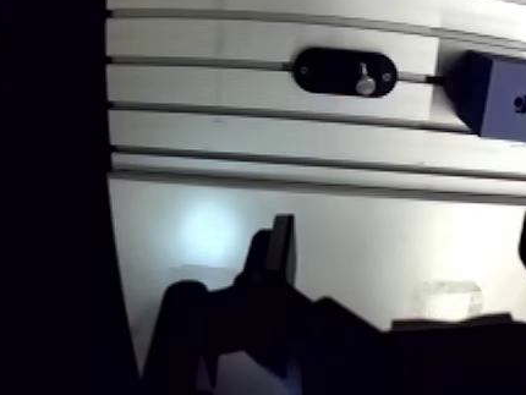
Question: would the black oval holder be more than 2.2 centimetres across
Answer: Yes

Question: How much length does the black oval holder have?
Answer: 10.8 centimetres

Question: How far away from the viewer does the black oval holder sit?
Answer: 45.6 centimetres

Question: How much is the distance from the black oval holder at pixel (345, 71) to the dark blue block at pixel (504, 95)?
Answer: 15.6 centimetres

